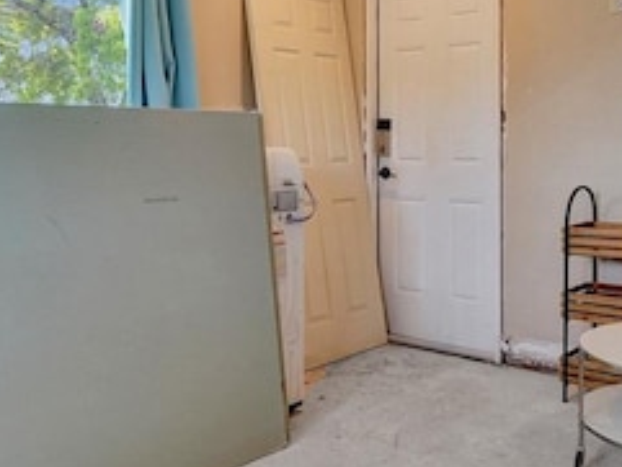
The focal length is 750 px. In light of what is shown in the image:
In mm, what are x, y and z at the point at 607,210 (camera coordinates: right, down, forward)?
(1408, -110, 3437)

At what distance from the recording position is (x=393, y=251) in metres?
4.37

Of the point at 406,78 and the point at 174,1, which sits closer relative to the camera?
the point at 174,1

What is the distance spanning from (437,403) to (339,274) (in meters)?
1.02

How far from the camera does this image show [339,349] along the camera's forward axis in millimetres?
4142

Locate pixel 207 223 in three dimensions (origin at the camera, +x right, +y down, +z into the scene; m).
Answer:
(-0.37, -0.05, 2.89)

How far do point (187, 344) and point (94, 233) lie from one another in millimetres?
510

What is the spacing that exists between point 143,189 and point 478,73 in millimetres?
1964

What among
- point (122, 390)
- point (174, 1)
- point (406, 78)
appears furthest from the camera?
point (406, 78)

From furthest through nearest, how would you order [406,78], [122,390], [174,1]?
[406,78] → [174,1] → [122,390]

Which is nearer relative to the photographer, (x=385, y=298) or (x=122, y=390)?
(x=122, y=390)

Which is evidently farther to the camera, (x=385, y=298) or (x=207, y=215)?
(x=385, y=298)

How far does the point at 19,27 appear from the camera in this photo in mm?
3168

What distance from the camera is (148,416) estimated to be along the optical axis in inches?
105

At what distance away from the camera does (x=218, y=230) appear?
114 inches

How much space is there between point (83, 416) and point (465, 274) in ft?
7.17

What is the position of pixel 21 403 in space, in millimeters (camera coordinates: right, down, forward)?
(-823, 478, 2413)

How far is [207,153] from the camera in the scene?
2.91 meters

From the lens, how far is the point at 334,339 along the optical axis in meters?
4.13

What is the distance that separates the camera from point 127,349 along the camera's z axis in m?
2.63

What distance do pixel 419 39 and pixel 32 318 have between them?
2541 millimetres

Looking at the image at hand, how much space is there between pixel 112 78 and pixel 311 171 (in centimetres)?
115

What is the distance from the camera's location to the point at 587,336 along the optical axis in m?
2.68
